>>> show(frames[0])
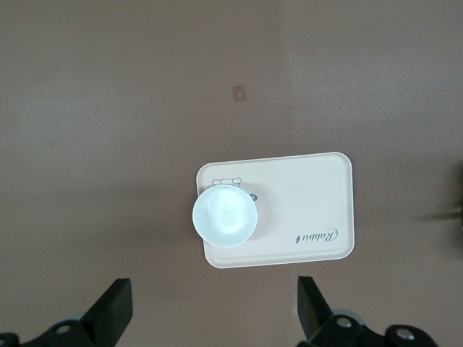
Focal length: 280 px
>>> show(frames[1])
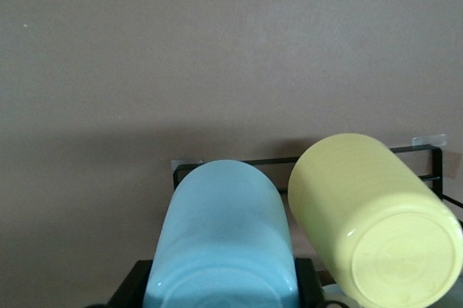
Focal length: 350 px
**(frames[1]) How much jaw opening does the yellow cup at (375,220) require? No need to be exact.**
6 centimetres

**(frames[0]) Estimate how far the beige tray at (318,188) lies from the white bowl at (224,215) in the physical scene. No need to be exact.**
19 centimetres

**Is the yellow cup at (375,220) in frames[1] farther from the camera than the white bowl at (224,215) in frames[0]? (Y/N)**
N

